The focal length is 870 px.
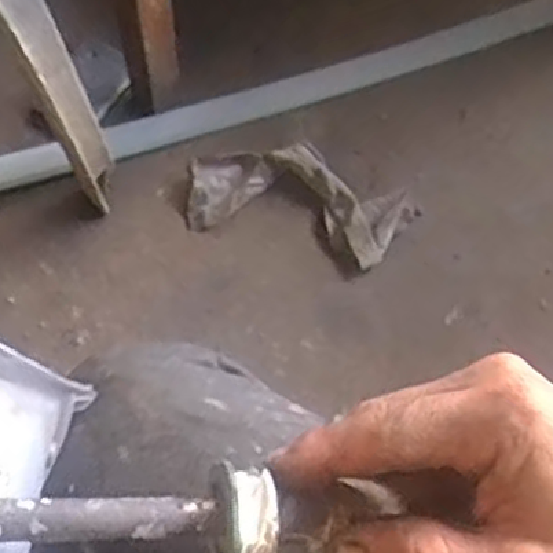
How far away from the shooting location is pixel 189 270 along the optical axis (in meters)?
0.831

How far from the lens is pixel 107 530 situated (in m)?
0.267

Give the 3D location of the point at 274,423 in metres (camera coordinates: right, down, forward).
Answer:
(-0.001, 0.062, 0.383)

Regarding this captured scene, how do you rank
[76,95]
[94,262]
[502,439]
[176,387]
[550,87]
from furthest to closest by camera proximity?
[550,87] → [94,262] → [76,95] → [176,387] → [502,439]

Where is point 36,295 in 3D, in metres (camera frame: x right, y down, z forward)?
(-0.220, 0.016, 0.814)

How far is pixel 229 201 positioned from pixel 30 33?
25.9 cm

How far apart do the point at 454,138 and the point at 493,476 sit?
664mm

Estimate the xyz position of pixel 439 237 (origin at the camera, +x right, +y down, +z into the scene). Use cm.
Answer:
(15.8, -3.8, 83.9)

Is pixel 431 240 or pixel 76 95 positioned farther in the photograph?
pixel 431 240

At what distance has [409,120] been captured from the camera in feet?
2.916

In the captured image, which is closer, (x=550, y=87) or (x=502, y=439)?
(x=502, y=439)

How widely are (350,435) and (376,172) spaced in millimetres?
633

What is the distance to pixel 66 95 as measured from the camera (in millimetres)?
737

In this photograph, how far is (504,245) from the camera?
844 mm

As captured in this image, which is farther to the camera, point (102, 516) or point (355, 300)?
point (355, 300)

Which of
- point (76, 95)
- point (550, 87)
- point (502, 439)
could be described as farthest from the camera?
point (550, 87)

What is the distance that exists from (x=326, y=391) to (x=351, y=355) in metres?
0.040

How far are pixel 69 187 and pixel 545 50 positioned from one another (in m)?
0.538

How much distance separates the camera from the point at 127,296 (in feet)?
2.705

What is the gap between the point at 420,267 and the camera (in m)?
0.829

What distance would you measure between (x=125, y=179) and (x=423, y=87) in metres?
0.321

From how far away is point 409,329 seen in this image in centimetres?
81.3

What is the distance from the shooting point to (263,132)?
34.94 inches
